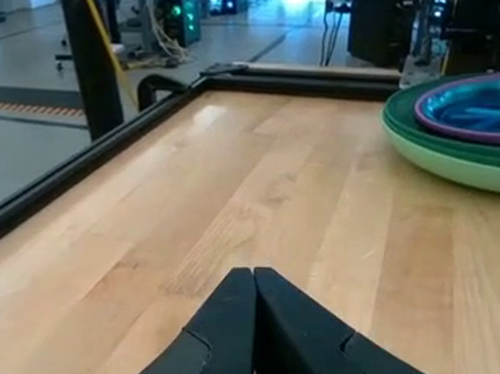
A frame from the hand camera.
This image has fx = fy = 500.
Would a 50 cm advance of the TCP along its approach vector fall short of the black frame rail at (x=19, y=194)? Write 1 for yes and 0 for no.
0
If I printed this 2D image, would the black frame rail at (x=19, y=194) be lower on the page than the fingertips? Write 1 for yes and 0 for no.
0
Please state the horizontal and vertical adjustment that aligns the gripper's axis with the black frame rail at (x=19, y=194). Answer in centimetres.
18.3 cm left; 8.4 cm down
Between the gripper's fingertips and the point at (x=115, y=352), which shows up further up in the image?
the gripper's fingertips
